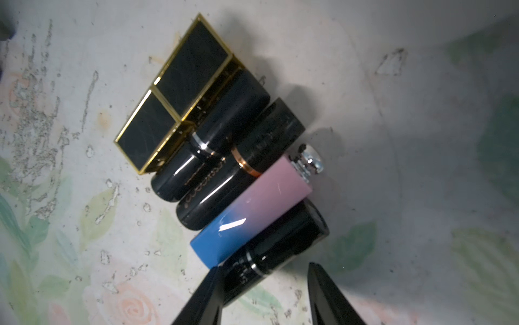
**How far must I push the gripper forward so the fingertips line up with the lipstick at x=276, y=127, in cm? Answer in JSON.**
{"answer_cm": 1.6}

